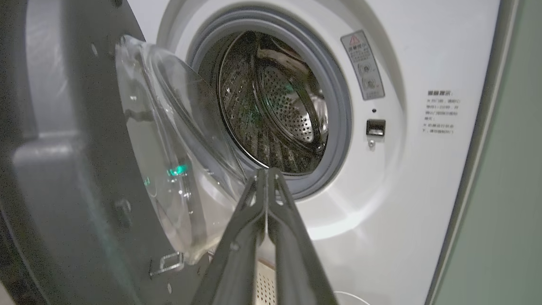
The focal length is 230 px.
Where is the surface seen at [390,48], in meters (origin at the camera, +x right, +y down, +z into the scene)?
(0.120, -0.105, 0.229)

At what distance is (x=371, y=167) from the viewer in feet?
1.039

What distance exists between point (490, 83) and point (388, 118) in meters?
0.096

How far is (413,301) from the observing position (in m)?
0.369

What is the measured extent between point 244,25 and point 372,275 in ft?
1.437

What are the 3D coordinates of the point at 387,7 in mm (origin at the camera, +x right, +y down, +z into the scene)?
(110, -137, 212)

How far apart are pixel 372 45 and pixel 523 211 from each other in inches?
9.20

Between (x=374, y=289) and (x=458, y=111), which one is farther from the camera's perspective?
(x=374, y=289)

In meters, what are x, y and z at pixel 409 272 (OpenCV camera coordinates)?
(0.206, 0.178, 0.346)

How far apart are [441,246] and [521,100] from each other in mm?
198

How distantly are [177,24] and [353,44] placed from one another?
297mm

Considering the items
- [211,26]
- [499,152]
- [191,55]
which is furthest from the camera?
[191,55]

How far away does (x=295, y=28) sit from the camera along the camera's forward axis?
27.7 cm

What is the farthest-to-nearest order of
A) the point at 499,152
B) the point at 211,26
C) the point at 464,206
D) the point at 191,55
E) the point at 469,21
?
the point at 191,55 > the point at 211,26 > the point at 464,206 > the point at 499,152 > the point at 469,21

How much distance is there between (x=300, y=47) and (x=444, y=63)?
0.501 ft

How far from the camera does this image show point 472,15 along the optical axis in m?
0.185

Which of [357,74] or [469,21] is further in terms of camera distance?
[357,74]

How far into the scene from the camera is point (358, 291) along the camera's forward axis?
426 mm

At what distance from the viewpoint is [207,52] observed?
38.1 centimetres

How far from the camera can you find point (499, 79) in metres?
0.196

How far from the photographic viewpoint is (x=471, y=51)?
19.7cm

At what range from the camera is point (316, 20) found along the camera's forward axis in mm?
264

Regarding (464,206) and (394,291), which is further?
(394,291)
